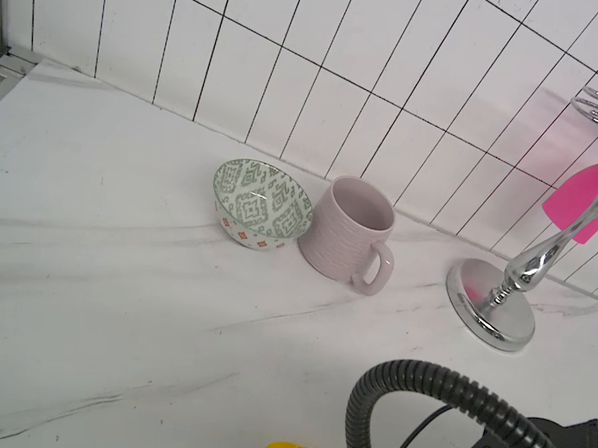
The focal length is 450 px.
the point at 411,263 observed depth = 0.640 meters.
the point at 292,212 z distance from camera = 0.532 meters.
depth excess of the point at 525,376 over the point at 206,251 = 0.102 meters.
Euclidean the point at 292,212–the point at 411,263 = 0.211 meters.
direct distance the point at 525,376–the point at 195,215 = 0.478 meters.
the point at 570,92 camera range = 0.619 meters.
the point at 127,20 distance from viewpoint = 0.592 meters.
the point at 195,215 depth from viewpoint = 0.518 meters.
